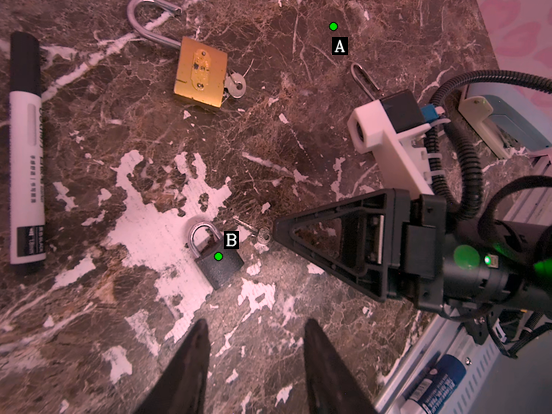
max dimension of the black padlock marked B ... 2 inches
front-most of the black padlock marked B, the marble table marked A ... The black padlock
